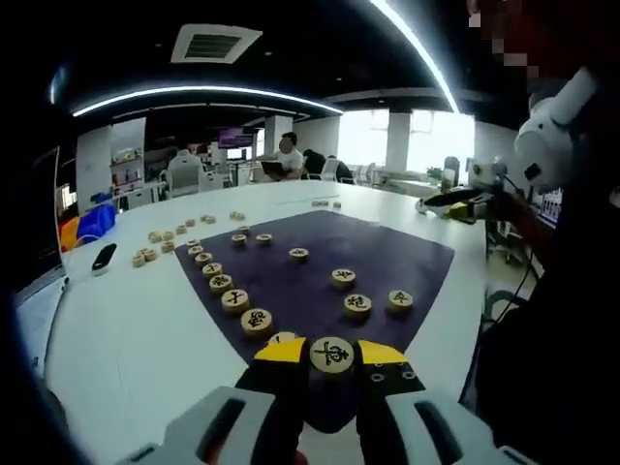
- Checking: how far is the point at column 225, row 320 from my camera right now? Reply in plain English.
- Relative to the camera, the point at column 225, row 320 sits at a depth of 16.6 cm.
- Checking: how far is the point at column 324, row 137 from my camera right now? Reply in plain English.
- The distance from the camera to the point at column 324, row 137 is 572.4 cm.
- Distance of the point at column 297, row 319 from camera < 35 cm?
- yes
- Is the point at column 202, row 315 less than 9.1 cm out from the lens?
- no
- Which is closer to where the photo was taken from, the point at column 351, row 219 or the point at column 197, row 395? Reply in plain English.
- Looking at the point at column 351, row 219 and the point at column 197, row 395, what sits nearer the lens is the point at column 197, row 395.
